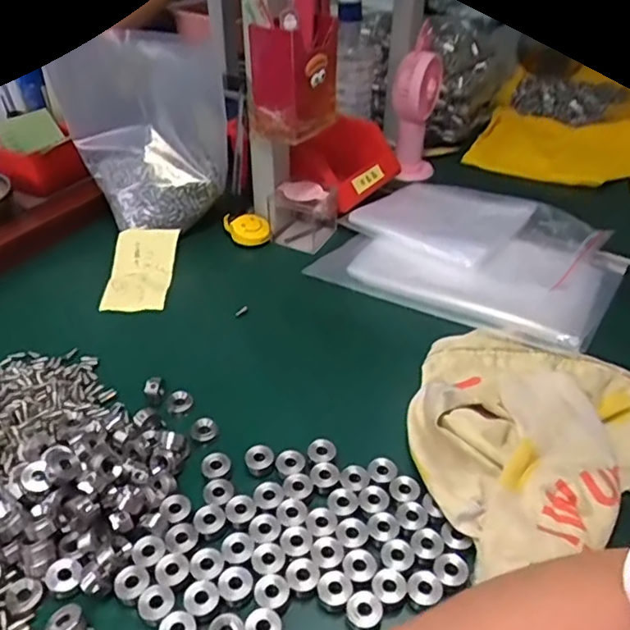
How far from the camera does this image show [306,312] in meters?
0.634

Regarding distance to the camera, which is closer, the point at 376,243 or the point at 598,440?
the point at 598,440

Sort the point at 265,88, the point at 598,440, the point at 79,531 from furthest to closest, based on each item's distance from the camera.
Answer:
1. the point at 265,88
2. the point at 598,440
3. the point at 79,531

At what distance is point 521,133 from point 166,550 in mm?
860

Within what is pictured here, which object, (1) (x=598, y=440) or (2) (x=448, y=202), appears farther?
(2) (x=448, y=202)

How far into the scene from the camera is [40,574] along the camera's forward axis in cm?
35.0

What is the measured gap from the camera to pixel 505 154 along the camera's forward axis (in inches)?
40.42

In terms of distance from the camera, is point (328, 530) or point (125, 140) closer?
point (328, 530)

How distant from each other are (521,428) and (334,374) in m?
0.251

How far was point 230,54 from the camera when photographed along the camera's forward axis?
58.1cm

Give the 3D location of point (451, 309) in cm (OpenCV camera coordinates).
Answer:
(12.3, -0.5, 54.0)

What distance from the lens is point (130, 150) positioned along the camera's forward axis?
64.4cm

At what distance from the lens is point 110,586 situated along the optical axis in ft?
1.127

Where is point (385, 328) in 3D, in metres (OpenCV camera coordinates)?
(0.065, 0.013, 0.562)

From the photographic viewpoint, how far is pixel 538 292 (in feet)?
1.831

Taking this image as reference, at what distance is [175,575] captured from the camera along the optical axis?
349 millimetres

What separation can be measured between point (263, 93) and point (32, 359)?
12.36 inches

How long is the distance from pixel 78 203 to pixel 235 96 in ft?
0.744

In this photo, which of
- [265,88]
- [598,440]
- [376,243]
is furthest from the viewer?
[376,243]

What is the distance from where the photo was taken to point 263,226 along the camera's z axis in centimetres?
65.3

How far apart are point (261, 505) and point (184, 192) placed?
368 millimetres

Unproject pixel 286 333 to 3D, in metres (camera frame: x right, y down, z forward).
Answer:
(-0.031, 0.020, 0.660)

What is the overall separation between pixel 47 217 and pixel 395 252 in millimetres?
392
